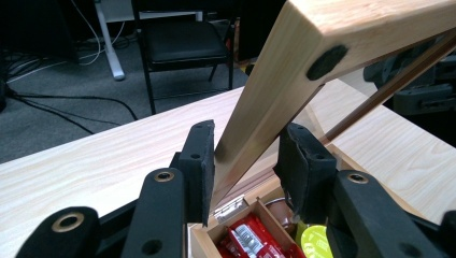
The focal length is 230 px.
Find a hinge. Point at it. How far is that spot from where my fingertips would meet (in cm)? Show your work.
Where the fingertips would meet: at (247, 144), depth ≈ 11.4 cm
Hinge: at (237, 205), depth ≈ 25.3 cm
Forward = object depth - fingertip depth = 25.3 - 11.4 = 13.9 cm
Right of the fingertips ≈ 0.0 cm
Down from the fingertips ≈ 7.6 cm
Distance = √(forward² + right² + down²) = √(13.9² + 0.0² + 7.6²) = 15.8 cm
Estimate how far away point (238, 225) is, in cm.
25.4
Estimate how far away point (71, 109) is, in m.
1.346
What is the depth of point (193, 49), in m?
1.101
